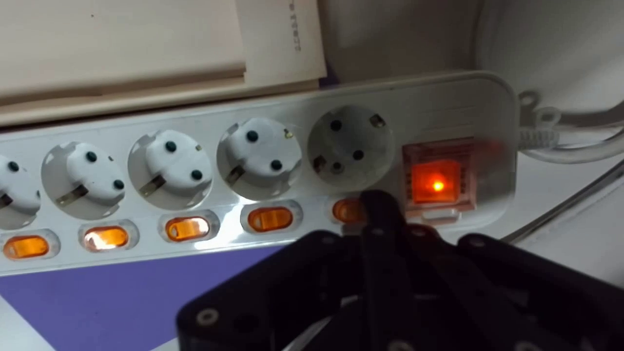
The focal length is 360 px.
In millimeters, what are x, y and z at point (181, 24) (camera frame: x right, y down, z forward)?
(-67, -78, 182)

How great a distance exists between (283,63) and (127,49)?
0.283ft

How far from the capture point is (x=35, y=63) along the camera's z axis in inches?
7.50

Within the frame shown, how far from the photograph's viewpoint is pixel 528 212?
0.737 feet

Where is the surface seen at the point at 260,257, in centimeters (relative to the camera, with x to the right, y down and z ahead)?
(-3.5, 5.3, 23.5)

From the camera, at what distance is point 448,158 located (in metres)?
0.164

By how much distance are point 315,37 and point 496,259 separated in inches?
4.72

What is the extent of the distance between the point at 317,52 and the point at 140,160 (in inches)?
4.09

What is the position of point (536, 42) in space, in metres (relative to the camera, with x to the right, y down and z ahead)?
(0.121, -0.073, 0.194)

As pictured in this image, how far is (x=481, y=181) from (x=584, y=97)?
3.75 inches

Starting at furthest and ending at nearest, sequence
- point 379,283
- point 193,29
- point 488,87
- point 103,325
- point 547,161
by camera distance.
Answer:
point 103,325 → point 547,161 → point 193,29 → point 488,87 → point 379,283

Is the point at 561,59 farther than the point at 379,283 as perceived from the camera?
Yes

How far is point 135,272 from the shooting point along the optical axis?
0.241 meters

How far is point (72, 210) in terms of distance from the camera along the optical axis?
18.7 cm

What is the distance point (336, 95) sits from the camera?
0.515 ft

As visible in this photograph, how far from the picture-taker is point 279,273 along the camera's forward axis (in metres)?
0.102

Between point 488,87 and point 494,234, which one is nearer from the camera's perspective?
point 488,87

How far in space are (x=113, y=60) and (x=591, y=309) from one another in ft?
0.738

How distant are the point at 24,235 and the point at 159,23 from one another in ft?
0.434

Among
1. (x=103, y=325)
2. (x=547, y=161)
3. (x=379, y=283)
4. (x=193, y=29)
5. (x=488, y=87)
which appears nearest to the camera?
(x=379, y=283)

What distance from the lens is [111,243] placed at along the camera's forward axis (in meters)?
0.191

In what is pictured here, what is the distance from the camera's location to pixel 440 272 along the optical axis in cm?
9.8
